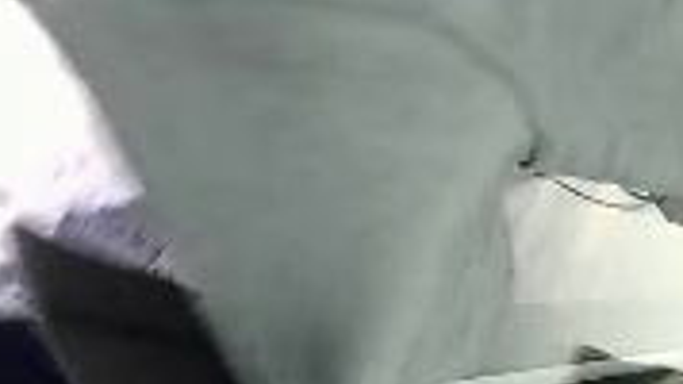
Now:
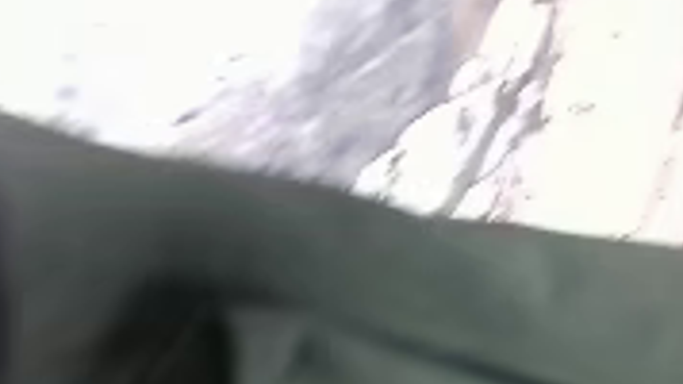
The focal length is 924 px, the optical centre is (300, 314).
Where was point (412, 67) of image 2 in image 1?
out of view
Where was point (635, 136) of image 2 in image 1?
out of view
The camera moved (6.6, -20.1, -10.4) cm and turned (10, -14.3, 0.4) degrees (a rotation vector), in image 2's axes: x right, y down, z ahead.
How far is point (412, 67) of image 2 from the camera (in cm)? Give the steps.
In image 1: out of view, so can't triangulate
Depth ~ 28.5 cm
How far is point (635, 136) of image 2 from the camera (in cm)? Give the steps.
In image 1: out of view, so can't triangulate
Depth ~ 35.3 cm
